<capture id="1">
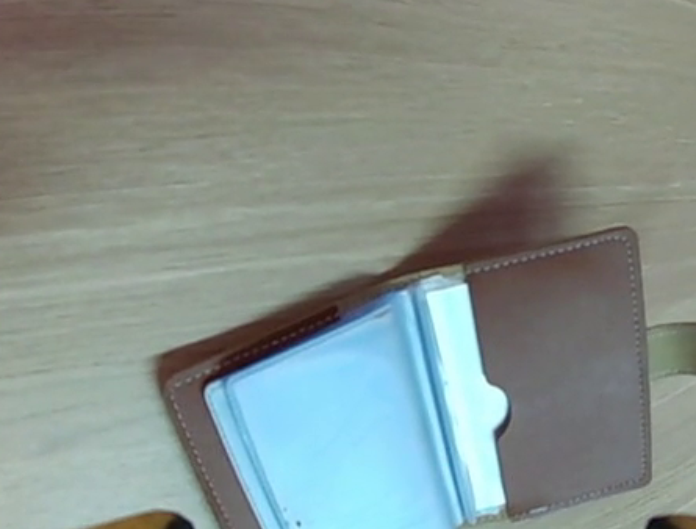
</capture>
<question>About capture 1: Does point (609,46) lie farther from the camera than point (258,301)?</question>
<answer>yes</answer>
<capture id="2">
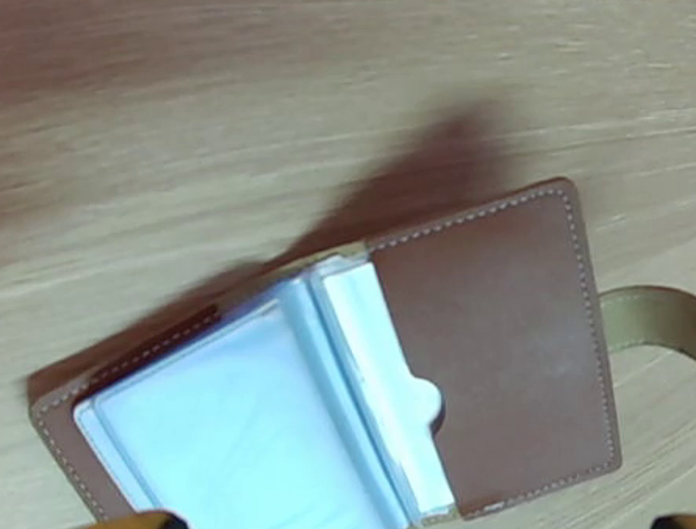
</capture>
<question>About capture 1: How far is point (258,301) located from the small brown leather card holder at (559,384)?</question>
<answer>0.103 m</answer>
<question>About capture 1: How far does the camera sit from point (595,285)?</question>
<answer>0.203 m</answer>
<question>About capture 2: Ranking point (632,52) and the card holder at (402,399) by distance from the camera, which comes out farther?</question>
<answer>point (632,52)</answer>
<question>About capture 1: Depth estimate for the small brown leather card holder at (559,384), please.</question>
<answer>0.210 m</answer>
